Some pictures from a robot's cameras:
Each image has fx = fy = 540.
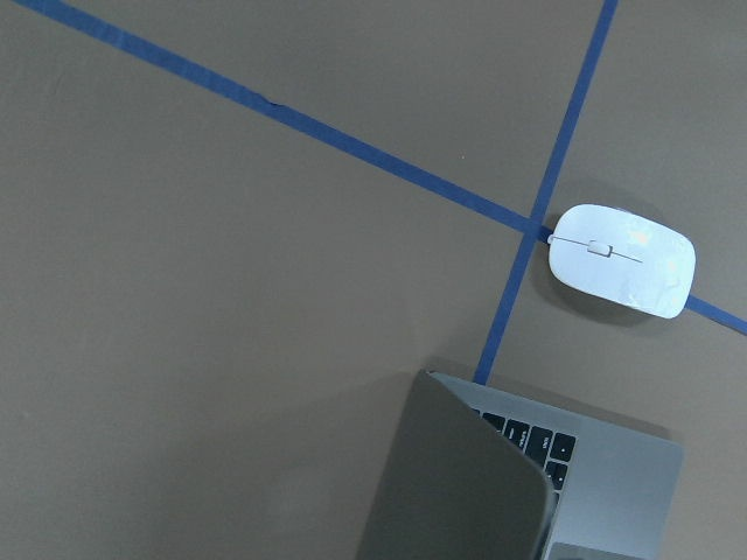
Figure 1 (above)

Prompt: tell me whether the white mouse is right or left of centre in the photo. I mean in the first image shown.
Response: right

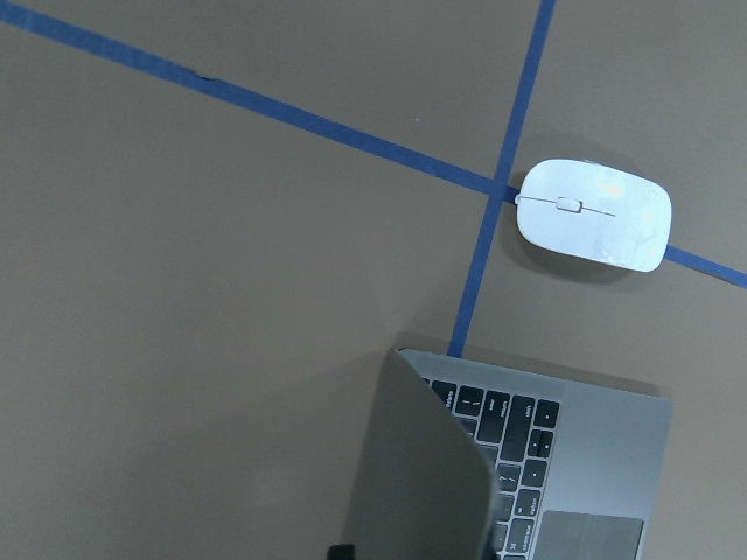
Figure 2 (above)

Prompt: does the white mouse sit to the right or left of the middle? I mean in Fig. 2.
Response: right

